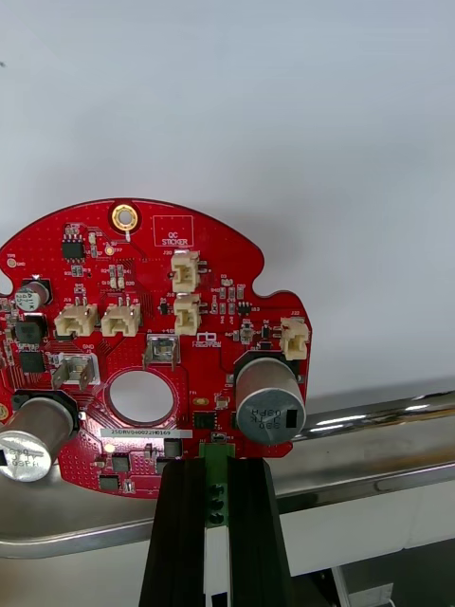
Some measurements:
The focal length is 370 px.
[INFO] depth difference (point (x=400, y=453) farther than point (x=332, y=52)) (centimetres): 4.6
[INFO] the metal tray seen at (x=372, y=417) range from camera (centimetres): 17.8
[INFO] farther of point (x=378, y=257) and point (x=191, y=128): point (x=378, y=257)
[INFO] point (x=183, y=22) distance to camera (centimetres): 11.0
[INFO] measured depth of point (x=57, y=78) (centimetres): 10.9
